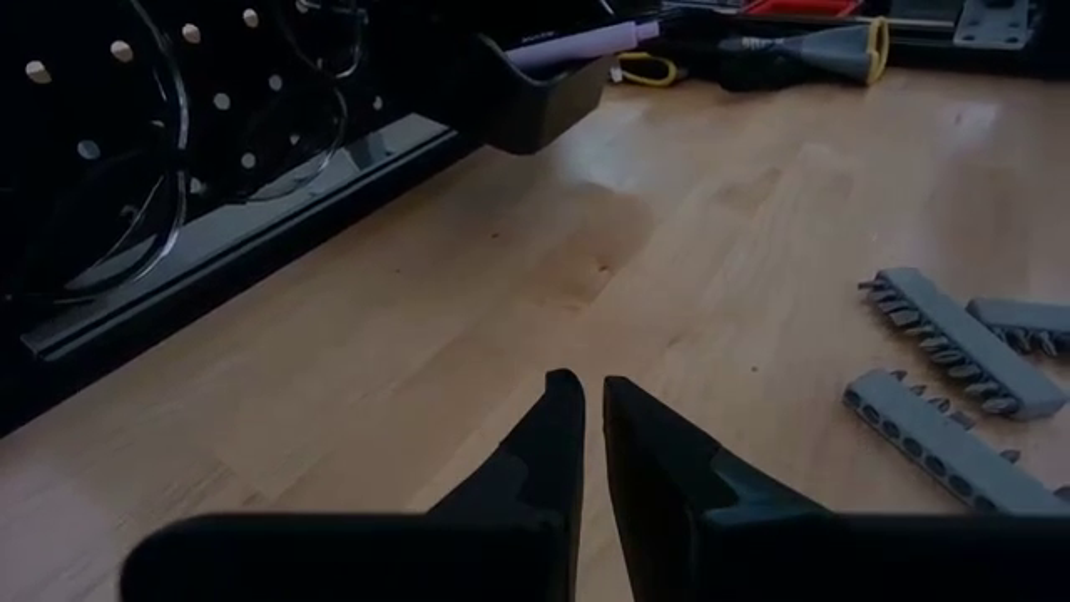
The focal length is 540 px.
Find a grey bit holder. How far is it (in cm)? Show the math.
Pixel: (975, 474)
Edge pixels: (936, 480), (969, 436)
Size in pixels = √((969 − 936)² + (480 − 436)²) = 55 px
Real size ≈ 1.9 cm
Depth = focal length × real size ÷ size in pixels = 540 × 1.9 ÷ 55 = 18.7 cm
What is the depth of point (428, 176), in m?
0.392
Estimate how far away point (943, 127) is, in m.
0.391
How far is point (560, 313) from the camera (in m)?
0.264
